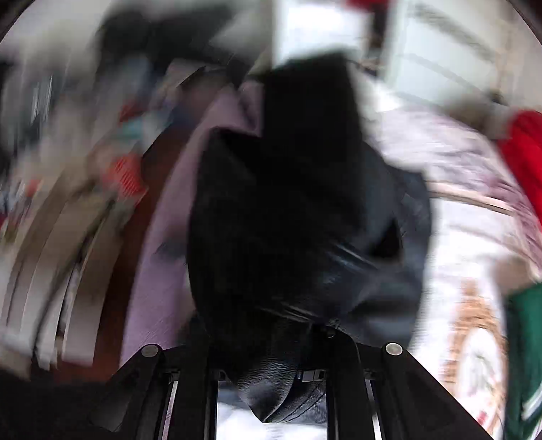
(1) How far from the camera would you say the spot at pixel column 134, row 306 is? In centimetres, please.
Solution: around 21 cm
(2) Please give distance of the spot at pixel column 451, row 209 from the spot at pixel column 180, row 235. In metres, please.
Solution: around 0.45 m
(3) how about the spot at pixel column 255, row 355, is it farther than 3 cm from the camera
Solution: yes
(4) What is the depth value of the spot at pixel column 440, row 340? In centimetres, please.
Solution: around 18 cm
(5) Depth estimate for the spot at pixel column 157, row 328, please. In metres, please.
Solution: around 0.20 m
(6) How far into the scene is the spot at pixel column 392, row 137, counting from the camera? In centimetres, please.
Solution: around 42 cm
